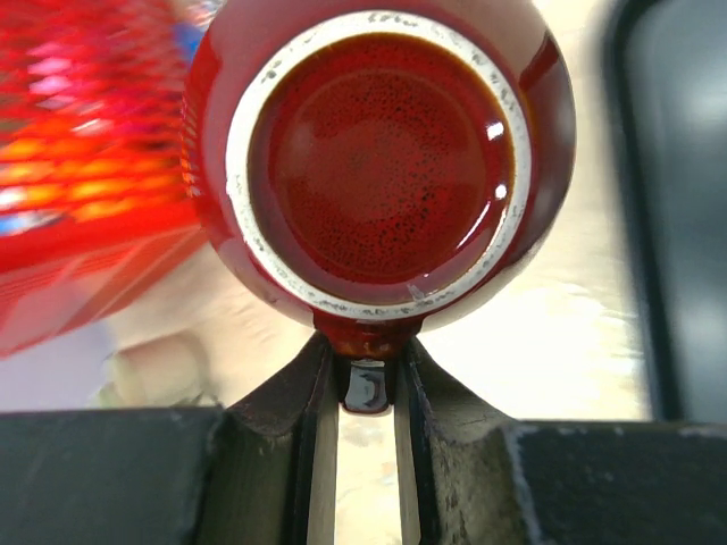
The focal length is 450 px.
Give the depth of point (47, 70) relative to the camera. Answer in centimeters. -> Its depth is about 30.1 cm.
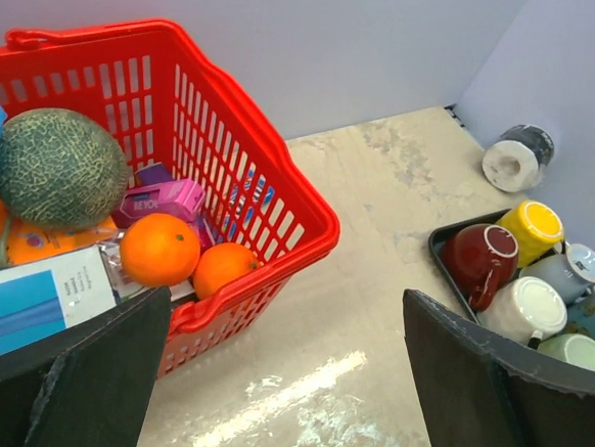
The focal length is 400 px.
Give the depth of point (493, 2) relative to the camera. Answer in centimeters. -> Its depth is about 69.5 cm.
